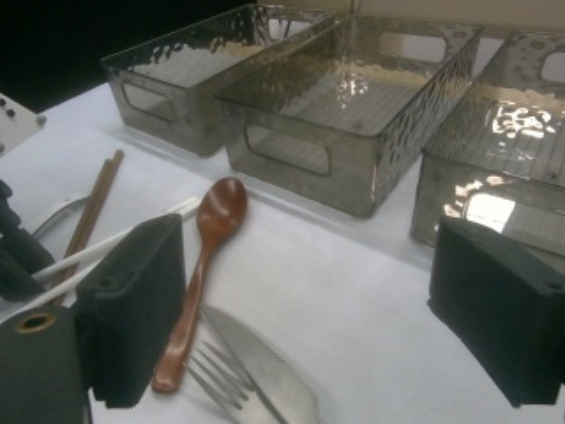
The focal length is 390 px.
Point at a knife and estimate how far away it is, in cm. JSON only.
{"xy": [293, 400], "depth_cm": 20.0}
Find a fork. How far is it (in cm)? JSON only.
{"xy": [233, 393], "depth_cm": 21.3}
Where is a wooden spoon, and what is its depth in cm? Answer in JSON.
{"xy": [223, 207], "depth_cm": 30.7}
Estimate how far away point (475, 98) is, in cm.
32.9
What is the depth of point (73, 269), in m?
0.296
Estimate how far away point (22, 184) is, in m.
0.393
